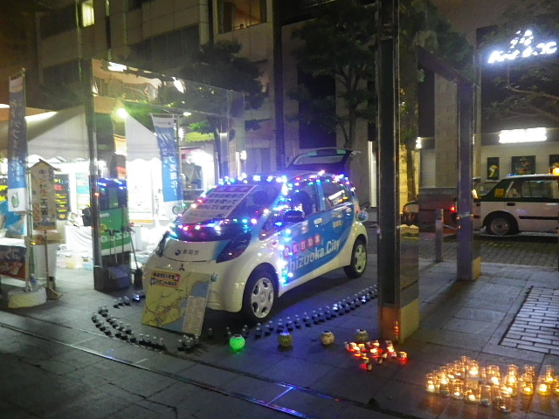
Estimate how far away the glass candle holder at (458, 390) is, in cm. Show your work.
Opposite edges: (458, 378), (457, 399)
Actual size ≈ 13.0 cm
Apparent size = √((458 − 457)² + (399 − 378)²) = 21 px
Focal length ≈ 450 px
Depth = focal length × actual size / apparent size = 450 × 13.0 / 21 = 278.6 cm
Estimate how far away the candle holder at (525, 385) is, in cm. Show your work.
Opposite edges: (525, 373), (525, 395)
Actual size ≈ 14.6 cm
Apparent size = 395 − 373 = 22 px
Depth = focal length × actual size / apparent size = 450 × 14.6 / 22 = 298.6 cm
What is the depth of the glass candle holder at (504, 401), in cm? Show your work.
Opposite edges: (503, 392), (503, 412)
Actual size ≈ 12.2 cm
Apparent size = 412 − 392 = 20 px
Depth = focal length × actual size / apparent size = 450 × 12.2 / 20 = 274.5 cm
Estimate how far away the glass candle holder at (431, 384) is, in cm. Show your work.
Opposite edges: (429, 373), (432, 392)
Actual size ≈ 13.2 cm
Apparent size = √((432 − 429)² + (392 − 373)²) = 19 px
Depth = focal length × actual size / apparent size = 450 × 13.2 / 19 = 312.6 cm
